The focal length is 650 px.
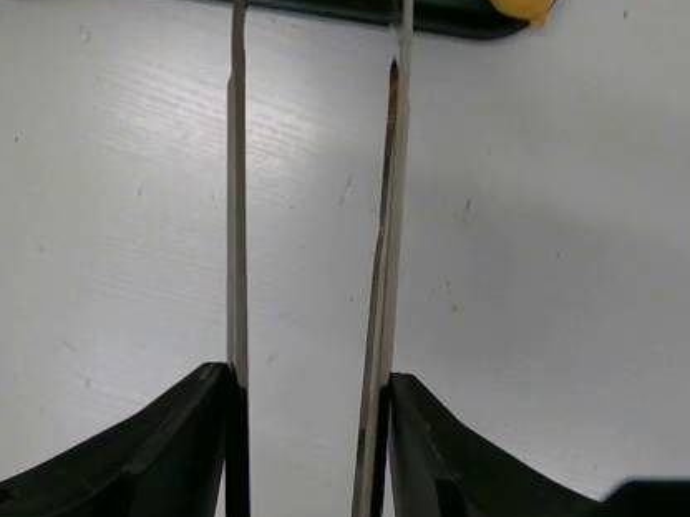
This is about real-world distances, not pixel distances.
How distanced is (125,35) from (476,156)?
189 millimetres

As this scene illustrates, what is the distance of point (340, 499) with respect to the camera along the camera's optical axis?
382 mm

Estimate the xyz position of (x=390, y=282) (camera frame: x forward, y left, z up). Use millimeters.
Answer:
(352, -24, -13)

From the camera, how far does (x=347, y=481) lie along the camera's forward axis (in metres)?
0.38

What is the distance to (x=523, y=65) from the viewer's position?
1.091ft

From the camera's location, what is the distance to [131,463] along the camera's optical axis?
87 millimetres

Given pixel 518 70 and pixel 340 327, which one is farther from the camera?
pixel 340 327

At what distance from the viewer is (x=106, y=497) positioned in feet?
0.24

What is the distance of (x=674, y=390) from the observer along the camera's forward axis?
363mm

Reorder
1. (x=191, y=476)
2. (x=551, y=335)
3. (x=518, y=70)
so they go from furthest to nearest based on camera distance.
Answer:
(x=551, y=335), (x=518, y=70), (x=191, y=476)

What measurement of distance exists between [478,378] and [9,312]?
0.27 m

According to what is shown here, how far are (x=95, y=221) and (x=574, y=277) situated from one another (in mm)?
261

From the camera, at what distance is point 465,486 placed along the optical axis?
0.08m

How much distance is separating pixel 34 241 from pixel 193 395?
0.28m

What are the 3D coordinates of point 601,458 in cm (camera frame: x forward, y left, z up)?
(37.2, -14.9, -11.6)

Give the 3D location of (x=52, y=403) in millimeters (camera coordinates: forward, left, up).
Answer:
(374, 173, -86)

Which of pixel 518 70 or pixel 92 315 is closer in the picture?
pixel 518 70

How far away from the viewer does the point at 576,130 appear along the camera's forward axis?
338mm

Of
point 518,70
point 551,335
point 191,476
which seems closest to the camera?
point 191,476

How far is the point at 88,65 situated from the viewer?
338mm

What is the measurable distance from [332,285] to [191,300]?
3.11 inches

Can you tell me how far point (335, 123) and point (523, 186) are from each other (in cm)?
10.3

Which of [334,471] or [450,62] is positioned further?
[334,471]
